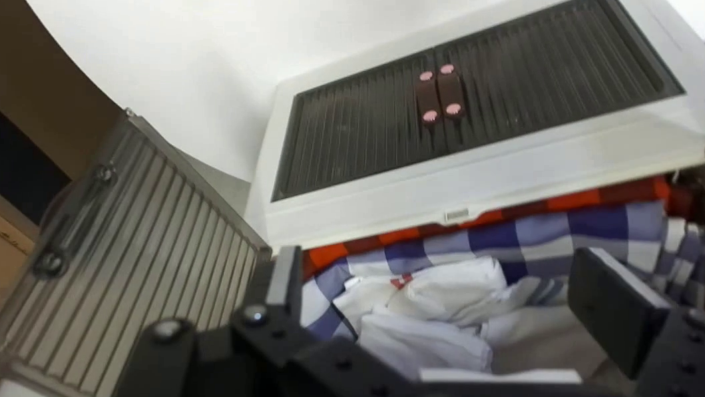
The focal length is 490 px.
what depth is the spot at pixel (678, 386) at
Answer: about 8.7 centimetres
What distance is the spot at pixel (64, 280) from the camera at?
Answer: about 29.1 centimetres
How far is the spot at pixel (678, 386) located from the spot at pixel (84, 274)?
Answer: about 31.3 centimetres
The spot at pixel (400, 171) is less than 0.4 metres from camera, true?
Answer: no
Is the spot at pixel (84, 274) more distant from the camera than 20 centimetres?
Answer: yes
